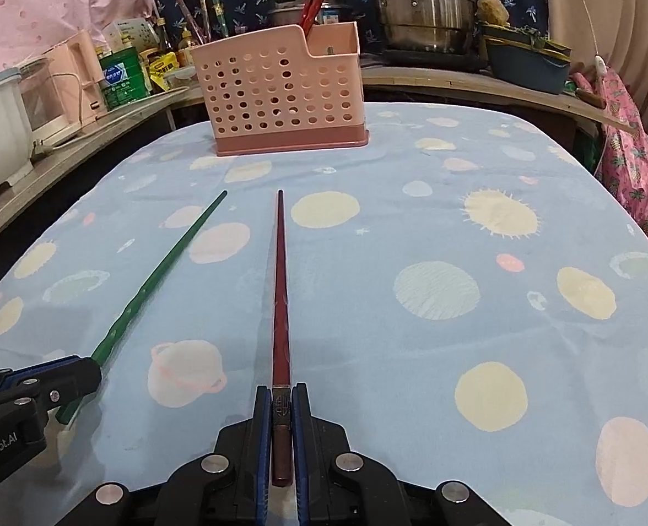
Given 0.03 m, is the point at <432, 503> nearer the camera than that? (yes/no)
no

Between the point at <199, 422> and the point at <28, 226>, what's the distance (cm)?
Straight line: 45.1 cm.

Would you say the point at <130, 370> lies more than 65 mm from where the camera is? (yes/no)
yes

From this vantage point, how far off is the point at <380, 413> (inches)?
Somewhere near 5.1 in.

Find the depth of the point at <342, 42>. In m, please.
Approximately 0.343 m.

